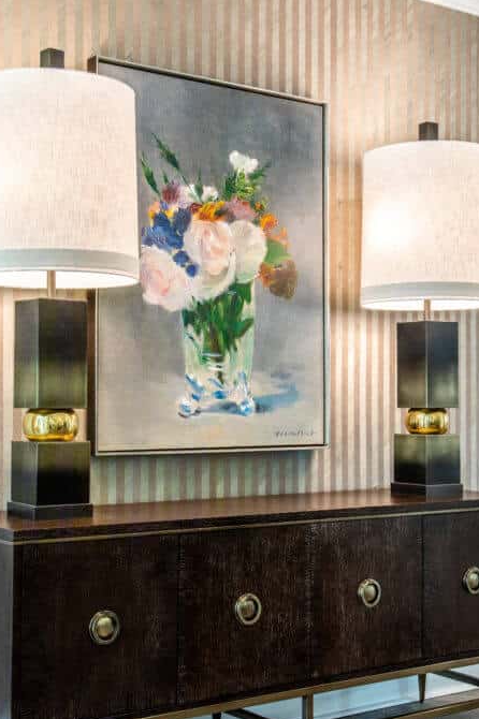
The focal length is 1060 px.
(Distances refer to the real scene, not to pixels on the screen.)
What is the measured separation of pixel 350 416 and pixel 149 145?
1.08m

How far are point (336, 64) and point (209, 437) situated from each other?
129 cm

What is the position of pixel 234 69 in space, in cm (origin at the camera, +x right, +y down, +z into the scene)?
(-1, -86, 315)

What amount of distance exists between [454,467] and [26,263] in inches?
59.5

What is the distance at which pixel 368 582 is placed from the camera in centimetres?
278

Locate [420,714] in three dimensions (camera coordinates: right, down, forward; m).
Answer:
(0.50, 0.98, 2.91)

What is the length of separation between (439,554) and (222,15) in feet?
5.52

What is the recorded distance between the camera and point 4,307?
2708mm

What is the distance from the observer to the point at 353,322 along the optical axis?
11.2 feet

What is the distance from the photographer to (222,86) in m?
3.06

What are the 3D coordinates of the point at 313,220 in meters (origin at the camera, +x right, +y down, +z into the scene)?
(0.23, -0.43, 3.25)

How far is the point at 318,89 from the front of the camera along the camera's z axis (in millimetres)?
3346

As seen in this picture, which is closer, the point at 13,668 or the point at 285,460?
the point at 13,668

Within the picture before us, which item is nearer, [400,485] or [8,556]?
[8,556]

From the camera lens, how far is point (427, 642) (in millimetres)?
2905

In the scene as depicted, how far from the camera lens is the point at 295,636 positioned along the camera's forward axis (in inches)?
104

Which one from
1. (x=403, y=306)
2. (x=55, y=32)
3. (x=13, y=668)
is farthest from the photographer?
(x=403, y=306)

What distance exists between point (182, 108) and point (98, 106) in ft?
2.12

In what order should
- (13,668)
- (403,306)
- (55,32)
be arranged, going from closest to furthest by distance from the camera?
(13,668)
(55,32)
(403,306)

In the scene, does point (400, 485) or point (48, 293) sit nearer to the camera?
point (48, 293)

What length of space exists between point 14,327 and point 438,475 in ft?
4.38

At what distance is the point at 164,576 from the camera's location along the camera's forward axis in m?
2.42

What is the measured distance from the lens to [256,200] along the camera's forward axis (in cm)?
312
